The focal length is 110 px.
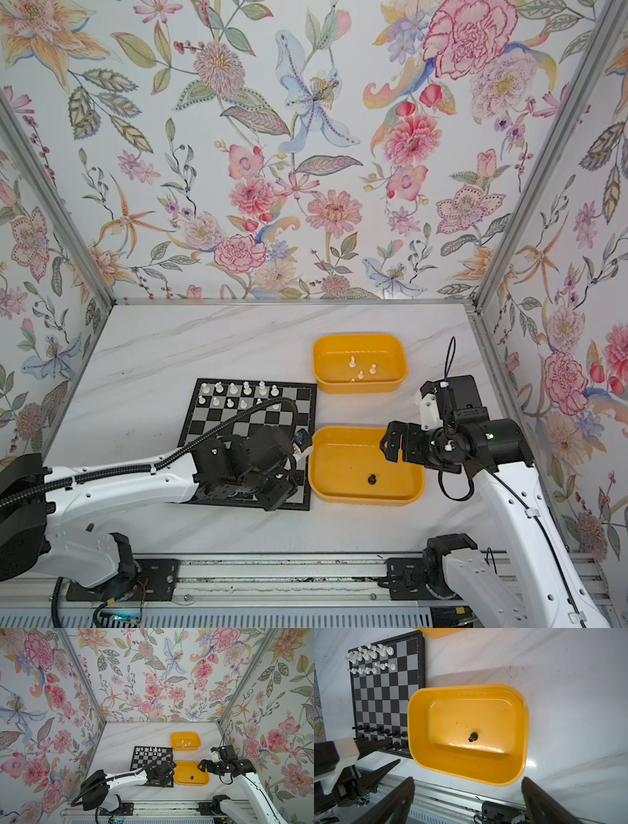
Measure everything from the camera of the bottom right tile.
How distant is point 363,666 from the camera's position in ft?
1.167

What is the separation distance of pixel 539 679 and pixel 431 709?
25.4 centimetres

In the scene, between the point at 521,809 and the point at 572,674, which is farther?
the point at 521,809

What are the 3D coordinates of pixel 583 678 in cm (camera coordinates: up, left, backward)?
(6.8, -20.1, -18.7)

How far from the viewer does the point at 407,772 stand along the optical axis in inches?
14.05

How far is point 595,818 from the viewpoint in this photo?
0.199 meters

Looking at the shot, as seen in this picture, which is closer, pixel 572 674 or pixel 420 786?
pixel 572 674

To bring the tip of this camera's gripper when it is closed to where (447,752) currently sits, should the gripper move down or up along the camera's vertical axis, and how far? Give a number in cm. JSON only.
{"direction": "down", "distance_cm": 2.8}

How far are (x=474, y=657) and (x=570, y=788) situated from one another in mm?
314

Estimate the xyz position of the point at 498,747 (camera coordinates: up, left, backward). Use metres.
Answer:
(-0.056, -0.071, -0.245)

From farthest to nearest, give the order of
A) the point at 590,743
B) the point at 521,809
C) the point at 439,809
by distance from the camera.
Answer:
the point at 439,809 > the point at 521,809 > the point at 590,743

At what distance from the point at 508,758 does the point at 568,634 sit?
23.7cm

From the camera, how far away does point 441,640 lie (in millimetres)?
273

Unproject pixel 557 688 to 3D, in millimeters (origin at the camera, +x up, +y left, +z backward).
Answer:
(55, -167, -201)

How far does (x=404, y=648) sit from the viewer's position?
0.290 m

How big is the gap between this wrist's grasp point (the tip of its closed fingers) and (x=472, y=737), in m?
0.148

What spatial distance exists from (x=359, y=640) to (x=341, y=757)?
17.53 inches

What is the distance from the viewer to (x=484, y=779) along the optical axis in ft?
0.658

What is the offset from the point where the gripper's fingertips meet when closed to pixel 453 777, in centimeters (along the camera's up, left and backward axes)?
(-9.4, 3.5, -20.3)

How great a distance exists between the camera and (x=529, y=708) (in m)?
0.220

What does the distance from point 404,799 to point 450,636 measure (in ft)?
1.001

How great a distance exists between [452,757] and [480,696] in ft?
0.511

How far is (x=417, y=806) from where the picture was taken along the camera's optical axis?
355 mm

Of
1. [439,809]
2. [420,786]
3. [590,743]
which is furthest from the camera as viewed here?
[420,786]

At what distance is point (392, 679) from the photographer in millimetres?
314

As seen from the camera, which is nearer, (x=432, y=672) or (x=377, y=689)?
(x=432, y=672)

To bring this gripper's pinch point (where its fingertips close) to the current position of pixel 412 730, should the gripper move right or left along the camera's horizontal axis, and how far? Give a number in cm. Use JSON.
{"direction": "left", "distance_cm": 12.6}
